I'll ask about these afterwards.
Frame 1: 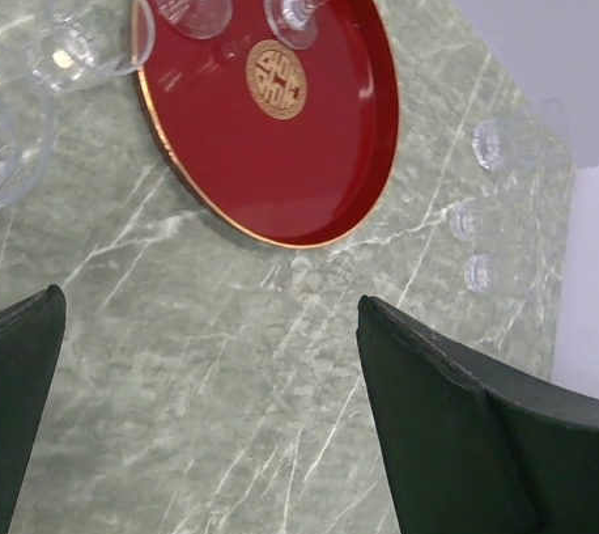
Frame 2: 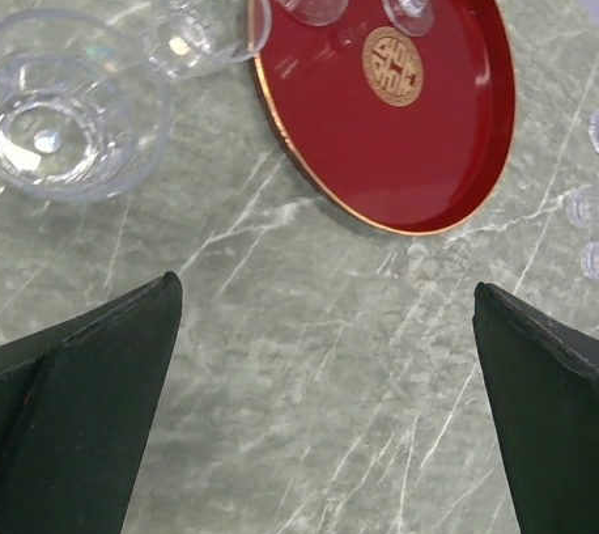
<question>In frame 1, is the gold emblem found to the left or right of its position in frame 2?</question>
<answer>left</answer>
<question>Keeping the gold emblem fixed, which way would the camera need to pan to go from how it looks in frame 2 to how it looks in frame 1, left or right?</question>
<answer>right</answer>
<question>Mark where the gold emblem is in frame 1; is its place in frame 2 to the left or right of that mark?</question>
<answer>right</answer>
